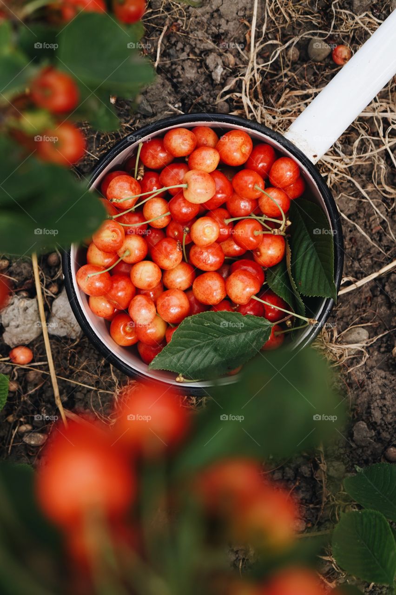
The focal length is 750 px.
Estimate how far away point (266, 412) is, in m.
0.245
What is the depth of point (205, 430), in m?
0.247
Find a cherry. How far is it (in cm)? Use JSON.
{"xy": [55, 91], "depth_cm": 29.5}
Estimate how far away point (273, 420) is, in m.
0.245
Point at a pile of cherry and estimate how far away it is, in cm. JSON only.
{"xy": [189, 235], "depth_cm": 50.2}
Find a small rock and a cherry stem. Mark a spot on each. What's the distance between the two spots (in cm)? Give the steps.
Small rock: at (63, 318), depth ≈ 56.5 cm
Cherry stem: at (148, 193), depth ≈ 47.7 cm
Offset across the image ≈ 10.8 cm
Depth offset = 56.5 − 47.7 = 8.8 cm
Distance = √(offset across the image² + depth offset²) = √(10.8² + 8.8²) = 13.9 cm
